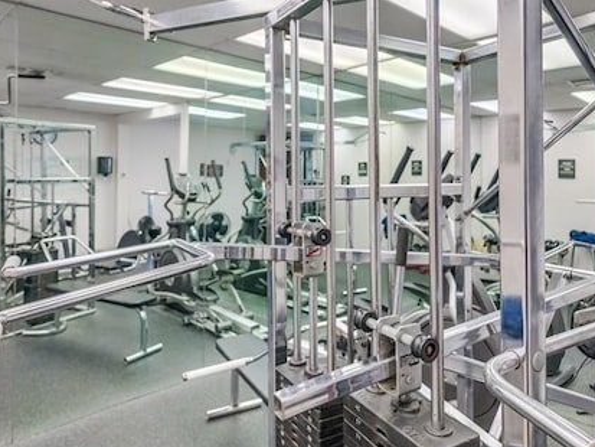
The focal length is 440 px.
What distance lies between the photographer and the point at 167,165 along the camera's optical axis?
4.33 meters

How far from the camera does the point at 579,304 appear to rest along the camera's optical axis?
1752 mm

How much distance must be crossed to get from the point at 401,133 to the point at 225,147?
1759 millimetres

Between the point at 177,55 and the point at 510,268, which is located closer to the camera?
the point at 510,268

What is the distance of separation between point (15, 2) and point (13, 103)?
2.33 ft

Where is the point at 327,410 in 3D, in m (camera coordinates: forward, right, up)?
(1.06, 0.08, -0.43)

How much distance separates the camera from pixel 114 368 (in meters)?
3.44

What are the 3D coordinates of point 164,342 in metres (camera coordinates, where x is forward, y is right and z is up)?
(3.93, -1.12, -1.00)

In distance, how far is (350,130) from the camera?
13.5 ft

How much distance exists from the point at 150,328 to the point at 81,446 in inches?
65.2

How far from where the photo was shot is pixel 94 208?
13.5ft

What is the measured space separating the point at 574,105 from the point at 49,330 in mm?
5130

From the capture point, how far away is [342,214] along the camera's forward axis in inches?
146

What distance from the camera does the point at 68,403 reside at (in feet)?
9.88

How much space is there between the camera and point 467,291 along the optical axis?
1763 mm

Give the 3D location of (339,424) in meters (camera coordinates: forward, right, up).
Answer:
(1.07, 0.10, -0.47)

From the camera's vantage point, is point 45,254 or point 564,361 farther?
point 45,254

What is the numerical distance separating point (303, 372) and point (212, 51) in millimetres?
3331

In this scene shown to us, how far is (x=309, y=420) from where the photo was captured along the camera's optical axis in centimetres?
110

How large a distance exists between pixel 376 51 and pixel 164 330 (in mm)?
3839

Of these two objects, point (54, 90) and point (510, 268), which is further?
point (54, 90)

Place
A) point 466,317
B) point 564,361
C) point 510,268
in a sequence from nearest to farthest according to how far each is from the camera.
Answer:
1. point 510,268
2. point 466,317
3. point 564,361

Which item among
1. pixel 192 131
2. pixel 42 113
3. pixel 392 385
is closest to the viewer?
pixel 392 385
